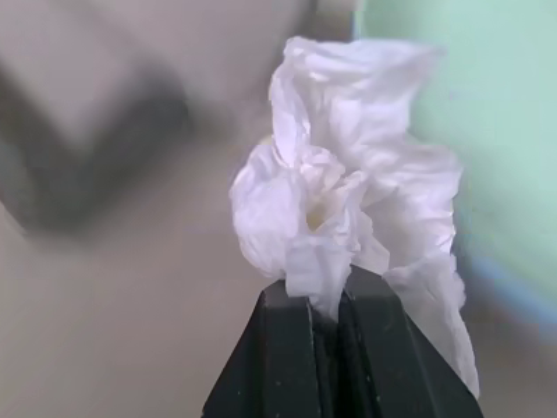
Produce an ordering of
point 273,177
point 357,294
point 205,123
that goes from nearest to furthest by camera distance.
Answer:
point 357,294 → point 273,177 → point 205,123

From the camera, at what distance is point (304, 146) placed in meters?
0.10

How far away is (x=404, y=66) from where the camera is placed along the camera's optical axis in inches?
4.34

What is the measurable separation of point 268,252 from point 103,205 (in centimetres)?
9.7

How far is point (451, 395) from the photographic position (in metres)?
0.07

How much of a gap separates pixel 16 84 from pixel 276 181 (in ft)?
0.48

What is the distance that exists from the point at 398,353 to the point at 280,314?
1.6 cm

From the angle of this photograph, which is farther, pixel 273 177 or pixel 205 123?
pixel 205 123

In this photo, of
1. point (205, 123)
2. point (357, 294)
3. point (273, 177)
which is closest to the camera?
point (357, 294)

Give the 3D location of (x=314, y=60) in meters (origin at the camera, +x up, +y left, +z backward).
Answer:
(0.028, -0.007, -0.109)

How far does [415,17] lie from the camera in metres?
0.18

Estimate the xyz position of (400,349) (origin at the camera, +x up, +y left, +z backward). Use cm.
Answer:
(-1.7, -1.5, -6.8)

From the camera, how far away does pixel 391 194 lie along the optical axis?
10.8 centimetres

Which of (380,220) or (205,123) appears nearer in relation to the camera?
(380,220)

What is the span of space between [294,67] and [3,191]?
0.11 metres

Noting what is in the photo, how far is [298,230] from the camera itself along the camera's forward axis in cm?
8.8

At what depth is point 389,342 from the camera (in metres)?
0.07

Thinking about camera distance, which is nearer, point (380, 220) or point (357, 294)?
point (357, 294)

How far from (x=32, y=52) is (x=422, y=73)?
164 millimetres

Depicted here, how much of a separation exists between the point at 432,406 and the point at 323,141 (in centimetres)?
6.2

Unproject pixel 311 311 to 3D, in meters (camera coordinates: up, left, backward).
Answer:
(-0.014, -0.005, -0.077)

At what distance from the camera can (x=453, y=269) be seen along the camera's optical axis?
104 millimetres

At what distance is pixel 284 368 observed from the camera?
0.212 ft
